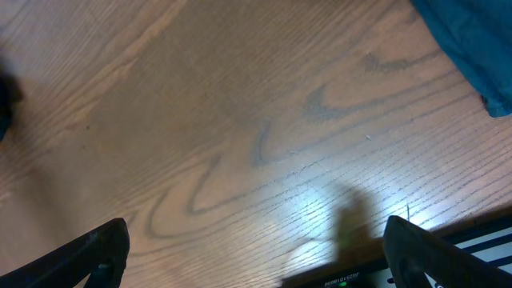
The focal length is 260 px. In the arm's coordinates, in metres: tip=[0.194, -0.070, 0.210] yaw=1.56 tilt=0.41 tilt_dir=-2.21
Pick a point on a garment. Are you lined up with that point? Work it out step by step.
Garment: pixel (468, 23)
Spot straight below the gripper: (319, 139)
Gap right in the image ≈ 0.125 m
Gap up in the image ≈ 0.113 m
Image right, in the arm's axes = (cos(yaw), sin(yaw)) = (cos(1.56), sin(1.56)) = (0.011, 1.000)
Image up, in the arm's axes = (-sin(yaw), cos(yaw)) = (-1.000, 0.011)
Move = gap right × image right + gap up × image up = 0.125 × (0.011, 1.000) + 0.113 × (-1.000, 0.011) = (-0.112, 0.126) m
Target = tip + move = (0.194, -0.070) + (-0.112, 0.126) = (0.082, 0.056) m
Distance to move = √((-0.112)² + 0.126²) = 0.169 m
Lined up (within 0.02 m)? 0.169 ≥ 0.02, so no
